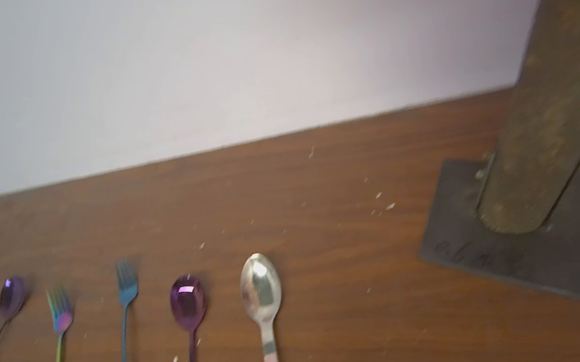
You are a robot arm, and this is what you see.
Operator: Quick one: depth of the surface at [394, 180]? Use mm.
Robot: 386 mm
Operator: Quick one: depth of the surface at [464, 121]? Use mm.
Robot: 434 mm
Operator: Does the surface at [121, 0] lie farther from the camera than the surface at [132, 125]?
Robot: no
